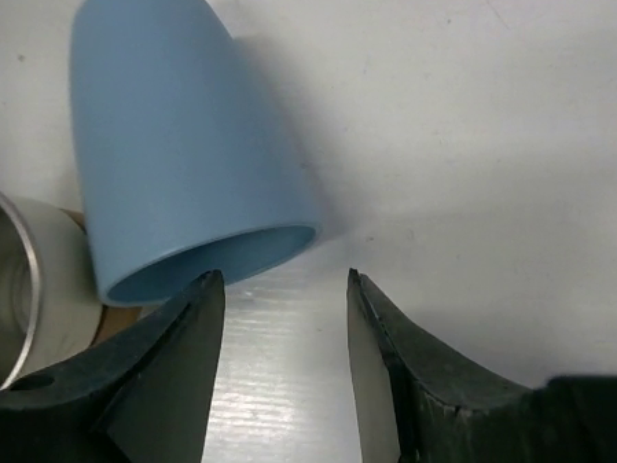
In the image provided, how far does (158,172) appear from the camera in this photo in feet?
0.49

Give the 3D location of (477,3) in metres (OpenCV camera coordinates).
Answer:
(0.069, -0.094, 0.219)

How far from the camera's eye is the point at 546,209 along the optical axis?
0.21m

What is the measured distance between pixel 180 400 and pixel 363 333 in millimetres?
38

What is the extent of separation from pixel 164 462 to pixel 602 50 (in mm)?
214

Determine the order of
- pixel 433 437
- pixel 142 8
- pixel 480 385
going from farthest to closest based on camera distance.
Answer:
pixel 142 8 → pixel 480 385 → pixel 433 437

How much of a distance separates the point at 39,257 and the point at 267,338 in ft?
0.32

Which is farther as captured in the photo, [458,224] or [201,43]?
[458,224]

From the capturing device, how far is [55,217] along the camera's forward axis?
0.18m

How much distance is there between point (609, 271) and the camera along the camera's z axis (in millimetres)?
203

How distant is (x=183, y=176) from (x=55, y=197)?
12.2 centimetres

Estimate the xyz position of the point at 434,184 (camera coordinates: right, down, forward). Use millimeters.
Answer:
(50, -19, 216)

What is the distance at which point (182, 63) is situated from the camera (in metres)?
0.16

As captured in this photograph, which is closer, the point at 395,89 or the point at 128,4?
the point at 128,4

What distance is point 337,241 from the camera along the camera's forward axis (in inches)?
8.67

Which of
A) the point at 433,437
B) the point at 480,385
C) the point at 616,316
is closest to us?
the point at 433,437

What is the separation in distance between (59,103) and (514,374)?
8.92 inches

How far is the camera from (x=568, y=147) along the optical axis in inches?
8.24

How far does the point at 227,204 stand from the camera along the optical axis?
146 mm

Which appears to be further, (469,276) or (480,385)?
(469,276)

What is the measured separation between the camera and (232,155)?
0.505ft

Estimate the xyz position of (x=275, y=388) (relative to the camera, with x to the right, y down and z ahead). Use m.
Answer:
(-0.013, 0.063, 0.219)

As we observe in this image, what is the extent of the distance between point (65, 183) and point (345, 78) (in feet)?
0.44
